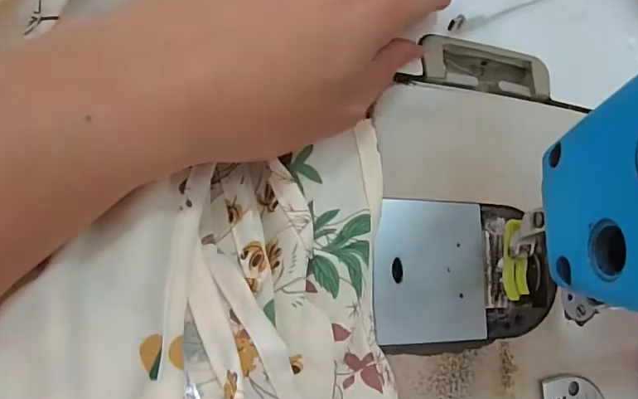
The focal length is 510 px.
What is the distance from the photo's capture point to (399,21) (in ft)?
0.557

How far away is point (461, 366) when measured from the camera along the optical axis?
0.696 feet

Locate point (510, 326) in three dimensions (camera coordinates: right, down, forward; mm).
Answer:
(90, 59, 224)

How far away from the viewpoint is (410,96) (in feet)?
0.784

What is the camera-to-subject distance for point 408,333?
0.211 metres

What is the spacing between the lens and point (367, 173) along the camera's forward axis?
221 mm

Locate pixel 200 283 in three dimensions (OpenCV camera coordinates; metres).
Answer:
(-0.039, 0.026, 0.161)

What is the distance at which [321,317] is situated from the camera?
18.8 centimetres

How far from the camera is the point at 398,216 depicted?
22.1cm

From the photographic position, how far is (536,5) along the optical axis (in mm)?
273

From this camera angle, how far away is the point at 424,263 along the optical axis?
0.220m
